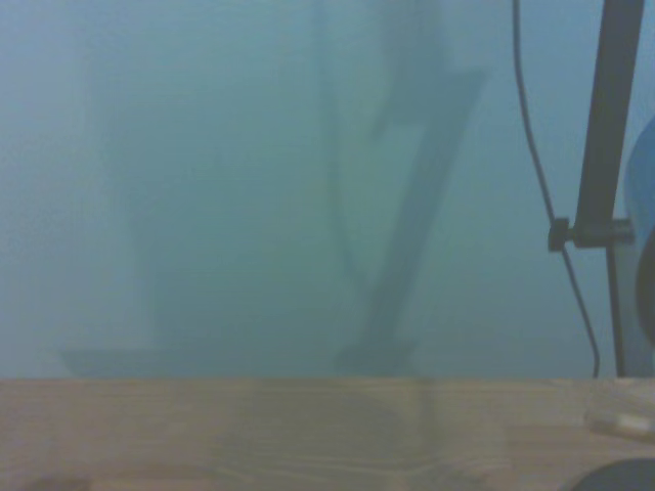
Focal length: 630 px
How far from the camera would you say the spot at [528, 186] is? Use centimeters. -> Roughly 73.2 cm.
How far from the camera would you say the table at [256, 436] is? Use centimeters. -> Roughly 43.7 cm.
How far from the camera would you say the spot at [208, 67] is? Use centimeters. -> Roughly 65.3 cm.
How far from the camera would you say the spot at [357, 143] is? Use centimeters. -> Roughly 70.3 cm.
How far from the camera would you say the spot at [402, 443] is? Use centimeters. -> Roughly 42.6 cm.
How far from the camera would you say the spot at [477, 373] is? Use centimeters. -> Roughly 92.5 cm.
